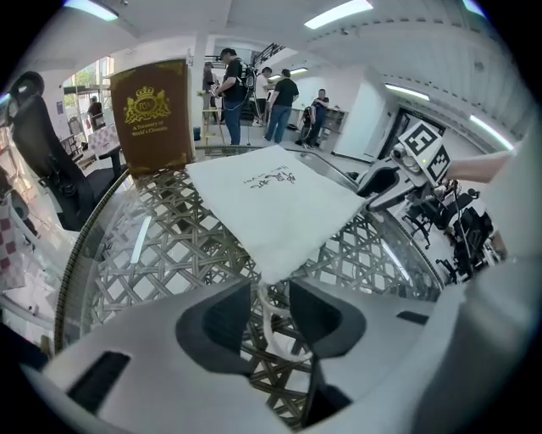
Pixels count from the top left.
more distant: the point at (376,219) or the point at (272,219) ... The point at (376,219)
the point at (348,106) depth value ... 253.0cm
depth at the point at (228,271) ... 12.7cm
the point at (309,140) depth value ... 341.8cm
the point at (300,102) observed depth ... 385.9cm
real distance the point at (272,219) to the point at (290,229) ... 2.8cm
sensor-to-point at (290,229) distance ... 16.8cm
